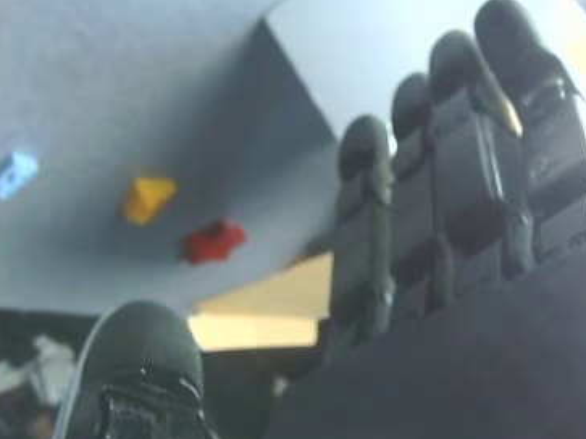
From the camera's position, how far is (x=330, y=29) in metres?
0.314

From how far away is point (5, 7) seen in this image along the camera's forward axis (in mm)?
282

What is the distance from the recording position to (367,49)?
0.979ft

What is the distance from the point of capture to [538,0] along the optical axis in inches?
10.11

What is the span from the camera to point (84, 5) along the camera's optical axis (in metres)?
0.297

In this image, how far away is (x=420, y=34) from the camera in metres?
0.284

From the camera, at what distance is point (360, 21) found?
12.00 inches

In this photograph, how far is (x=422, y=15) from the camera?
11.29 inches

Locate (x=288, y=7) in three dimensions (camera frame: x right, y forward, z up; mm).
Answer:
(-2, 333, 130)

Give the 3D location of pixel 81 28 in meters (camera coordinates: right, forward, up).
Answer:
(-0.110, 0.307, 0.102)

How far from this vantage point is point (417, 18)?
288 mm
